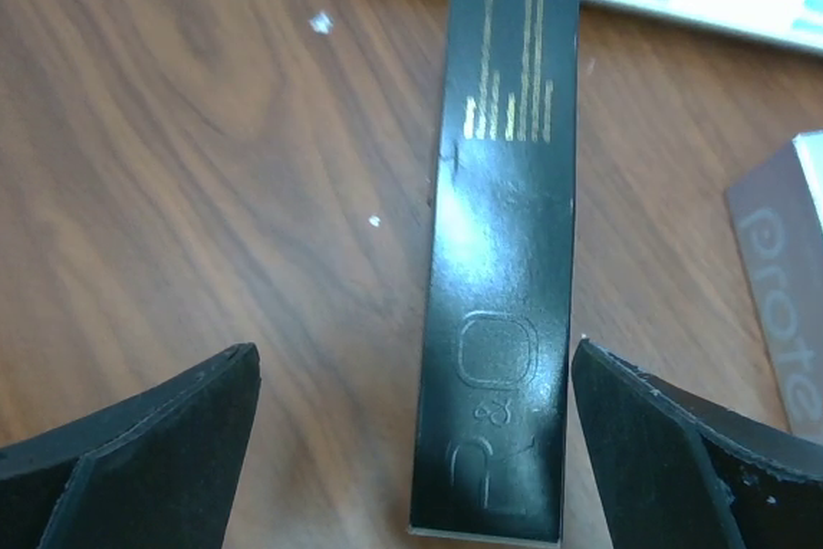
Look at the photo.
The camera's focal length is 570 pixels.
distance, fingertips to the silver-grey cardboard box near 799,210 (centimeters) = 12.3
